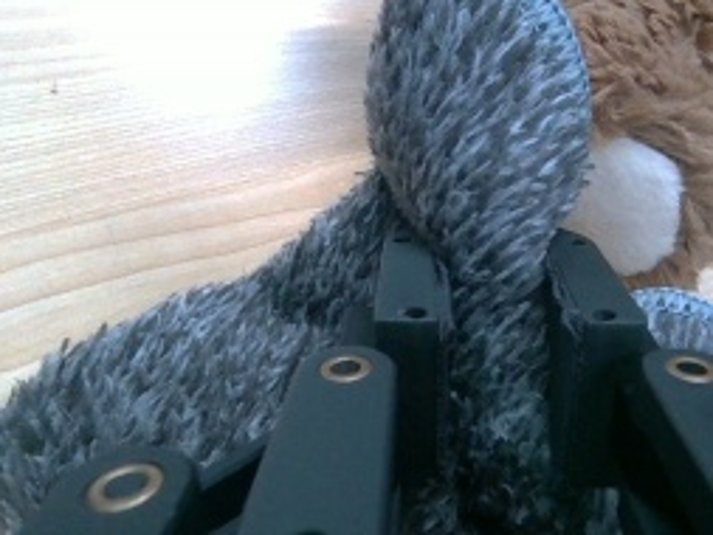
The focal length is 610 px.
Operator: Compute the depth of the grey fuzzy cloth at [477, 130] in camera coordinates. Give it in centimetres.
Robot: Around 10 cm.
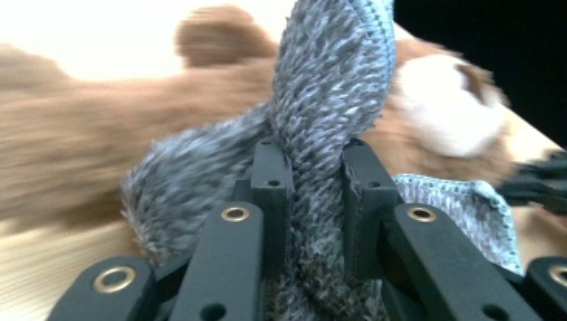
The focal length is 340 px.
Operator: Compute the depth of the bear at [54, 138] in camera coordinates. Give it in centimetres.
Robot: Around 24 cm.
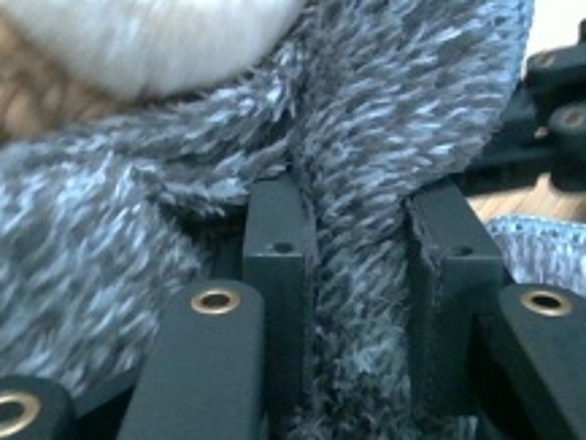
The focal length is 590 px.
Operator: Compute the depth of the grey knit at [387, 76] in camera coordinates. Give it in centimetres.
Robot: Around 10 cm.
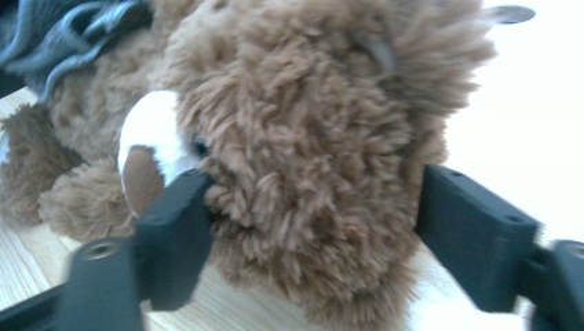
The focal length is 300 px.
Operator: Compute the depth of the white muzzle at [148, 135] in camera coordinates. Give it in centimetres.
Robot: Around 10 cm.
